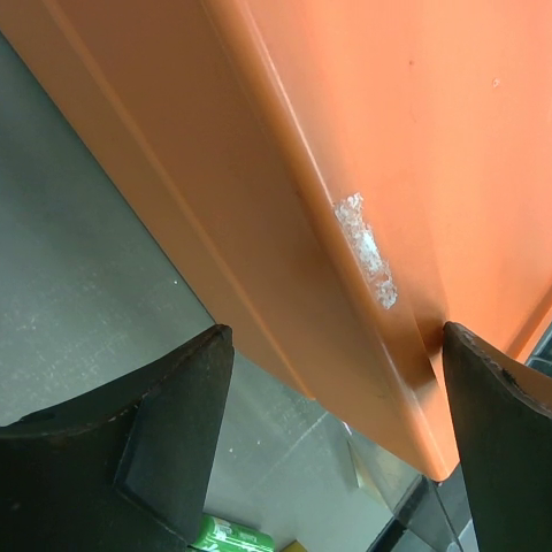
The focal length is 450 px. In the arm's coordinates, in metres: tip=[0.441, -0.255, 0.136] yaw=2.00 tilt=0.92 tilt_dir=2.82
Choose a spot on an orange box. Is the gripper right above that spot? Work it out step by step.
Orange box: pixel (418, 138)
Going straight down, the gripper lands at: (334, 334)
Gap right in the picture ≈ 0.001 m
Gap up in the picture ≈ 0.061 m
Picture right, in the arm's axes = (cos(yaw), sin(yaw)) = (cos(2.00), sin(2.00)) = (-0.416, 0.909)
Picture up, in the arm's axes = (-sin(yaw), cos(yaw)) = (-0.909, -0.416)
Move = gap right × picture right + gap up × picture up = 0.001 × (-0.416, 0.909) + 0.061 × (-0.909, -0.416) = (-0.056, -0.024) m
New position = tip + move = (0.441, -0.255) + (-0.056, -0.024) = (0.385, -0.279) m
Length of the move = √((-0.056)² + (-0.024)²) = 0.061 m
Lined up (within 0.02 m)? 0.061 ≥ 0.02, so no
